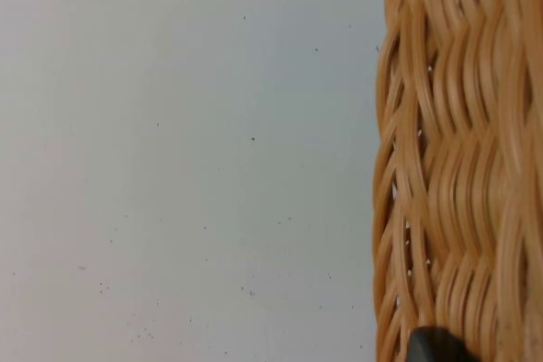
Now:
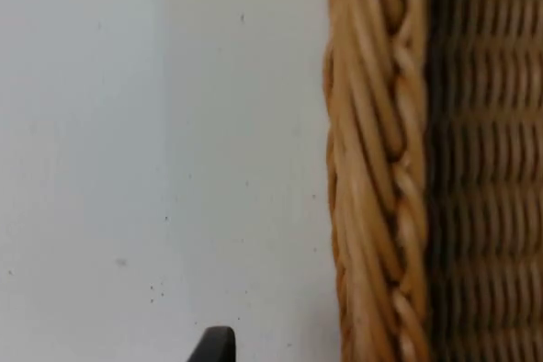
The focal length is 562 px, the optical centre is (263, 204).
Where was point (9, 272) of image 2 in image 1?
[9, 280]
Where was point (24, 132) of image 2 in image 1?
[20, 196]
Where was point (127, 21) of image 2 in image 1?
[83, 128]
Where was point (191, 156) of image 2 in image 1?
[123, 208]
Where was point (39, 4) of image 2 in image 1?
[30, 120]
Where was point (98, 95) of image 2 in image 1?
[65, 172]
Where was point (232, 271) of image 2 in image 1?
[150, 279]
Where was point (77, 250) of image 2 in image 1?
[51, 267]
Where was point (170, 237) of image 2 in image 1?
[110, 258]
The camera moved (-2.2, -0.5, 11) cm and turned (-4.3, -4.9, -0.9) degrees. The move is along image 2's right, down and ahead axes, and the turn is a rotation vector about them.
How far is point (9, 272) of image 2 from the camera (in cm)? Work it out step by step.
Same point in image 1: (9, 280)
Lens distortion: small
Without the rotation = (9, 280) rotated by (4.3, 4.9, 0.9) degrees = (66, 232)
Parallax in x = 66 − 9 = 57 px
Pixels from centre = 66 − 263 = -197 px
Depth = (focal length × move right − pixels from centre × move ahead) / parallax = (562 × (-2.2) − (-197) × 11) / 57 = (-1236.4 − (-2167)) / 57 = 930.6 / 57 = 16.3 cm
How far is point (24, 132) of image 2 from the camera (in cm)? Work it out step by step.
Same point in image 1: (20, 196)
Lens distortion: small
Without the rotation = (20, 196) rotated by (4.3, 4.9, 0.9) degrees = (75, 151)
Parallax in x = 75 − 24 = 51 px
Pixels from centre = 75 − 263 = -188 px
Depth = (focal length × move right − pixels from centre × move ahead) / parallax = (562 × (-2.2) − (-188) × 11) / 51 = (-1236.4 − (-2068)) / 51 = 831.6 / 51 = 16.3 cm
